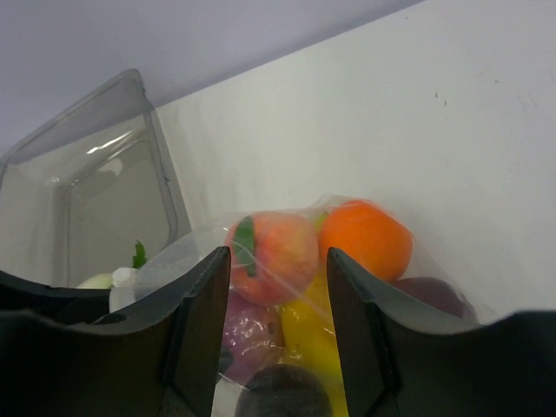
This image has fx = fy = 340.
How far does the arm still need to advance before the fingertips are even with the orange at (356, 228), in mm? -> 80 mm from the fingertips.
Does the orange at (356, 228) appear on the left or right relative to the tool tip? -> The answer is right.
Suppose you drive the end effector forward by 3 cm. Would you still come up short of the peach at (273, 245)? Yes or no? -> yes
